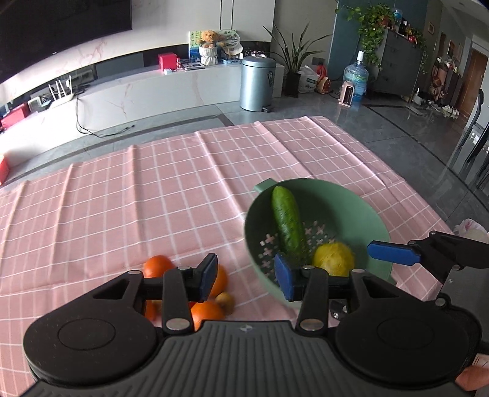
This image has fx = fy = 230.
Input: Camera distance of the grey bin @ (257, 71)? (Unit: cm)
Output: 137.8 cm
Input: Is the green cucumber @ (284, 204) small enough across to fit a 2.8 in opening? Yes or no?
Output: yes
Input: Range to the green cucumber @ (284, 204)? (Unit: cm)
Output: 29.3 cm
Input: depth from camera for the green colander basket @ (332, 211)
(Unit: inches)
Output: 13.5 in
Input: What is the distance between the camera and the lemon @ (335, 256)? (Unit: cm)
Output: 26.0 cm
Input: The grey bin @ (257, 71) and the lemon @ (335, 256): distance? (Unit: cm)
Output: 148.8 cm
